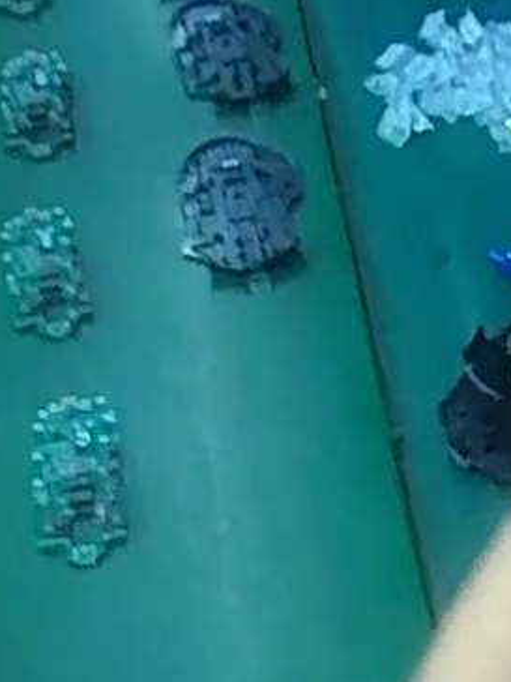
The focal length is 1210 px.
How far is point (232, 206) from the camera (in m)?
0.731
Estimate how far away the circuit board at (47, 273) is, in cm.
70.7
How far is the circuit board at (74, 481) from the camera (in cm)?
62.2
